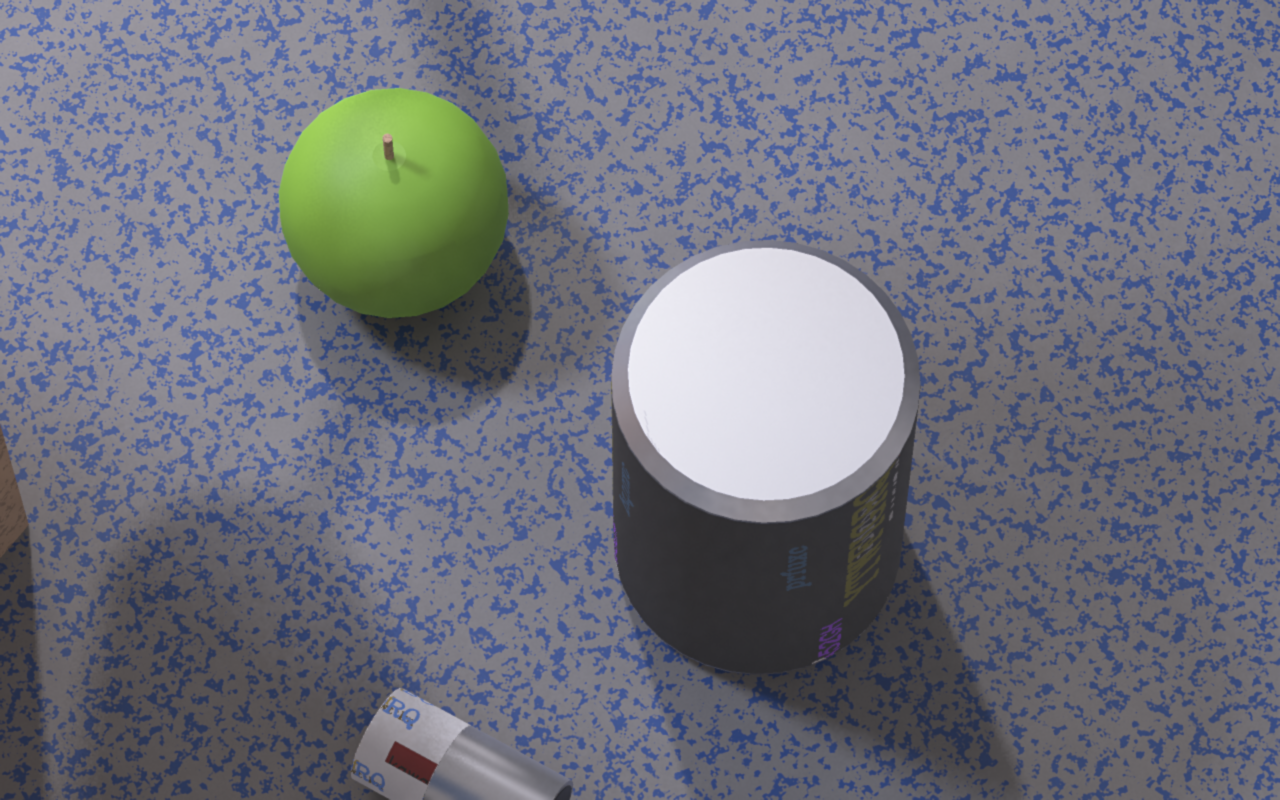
How far does the can at <761, 454> lie from the point of view of this shot? Roughly is fine. Answer in a sentence.
Along the camera's viewing axis, the can at <761, 454> is 124 centimetres out.
The can at <761, 454> is how far from pixel <848, 458>? Roughly is fine. Answer in a sentence.
The distance of pixel <848, 458> from the can at <761, 454> is about 2 centimetres.
From where this photo was taken, how far away is pixel <848, 458>? Roughly is fine. Answer in a sentence.
From the lens, pixel <848, 458> is about 124 centimetres away.
What's the camera's distance to pixel <306, 210>? Roughly is fine. Answer in a sentence.
The distance from the camera to pixel <306, 210> is 134 centimetres.
How far would I have to move to get from pixel <306, 210> to pixel <780, 431> in a straight line? Roughly is fine. Answer in a sentence.
The estimated distance from pixel <780, 431> to pixel <306, 210> is 16 centimetres.
camera to pixel <780, 431> distance pls
Roughly is fine. Answer in a sentence.
Pixel <780, 431> has a depth from the camera of 124 centimetres.
